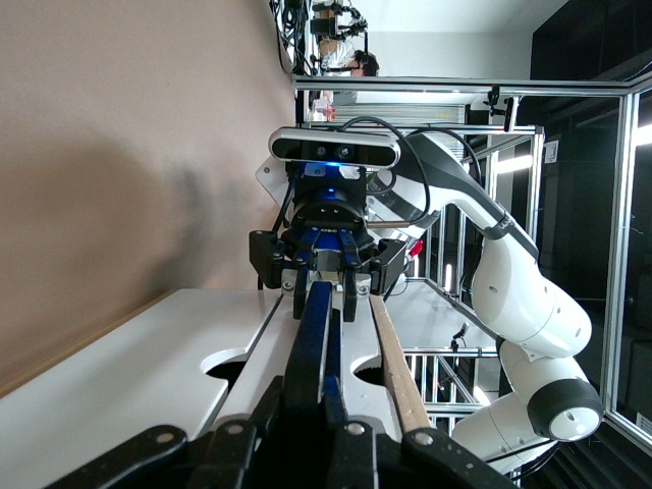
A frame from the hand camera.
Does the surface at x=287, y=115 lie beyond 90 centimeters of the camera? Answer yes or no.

yes

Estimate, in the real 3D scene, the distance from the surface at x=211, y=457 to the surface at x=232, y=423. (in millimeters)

about 21 millimeters

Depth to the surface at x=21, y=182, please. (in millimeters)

about 205 millimeters

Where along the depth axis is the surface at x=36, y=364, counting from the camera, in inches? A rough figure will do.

about 9 inches

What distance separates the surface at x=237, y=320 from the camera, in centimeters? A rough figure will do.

about 29 centimeters

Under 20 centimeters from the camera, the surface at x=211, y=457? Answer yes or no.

yes

